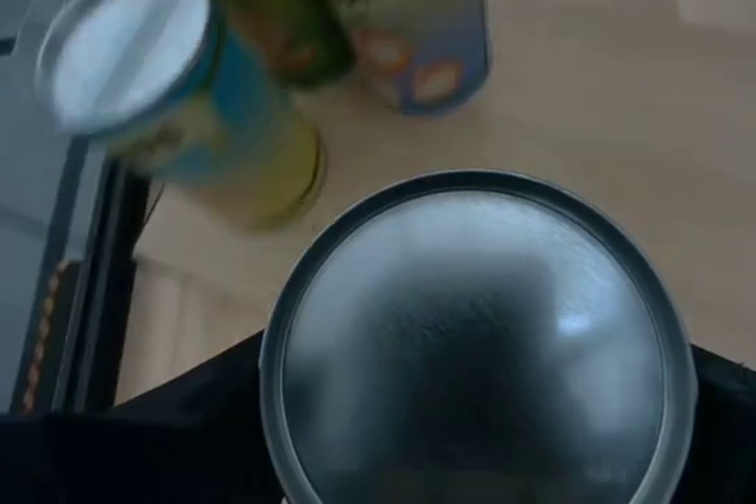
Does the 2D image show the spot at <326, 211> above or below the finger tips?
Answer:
above
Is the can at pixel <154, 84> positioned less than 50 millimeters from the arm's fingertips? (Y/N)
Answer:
N
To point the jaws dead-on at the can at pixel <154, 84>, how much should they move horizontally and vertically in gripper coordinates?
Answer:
left 87 millimeters, then up 58 millimeters
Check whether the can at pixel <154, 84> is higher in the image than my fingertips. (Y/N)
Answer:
Y
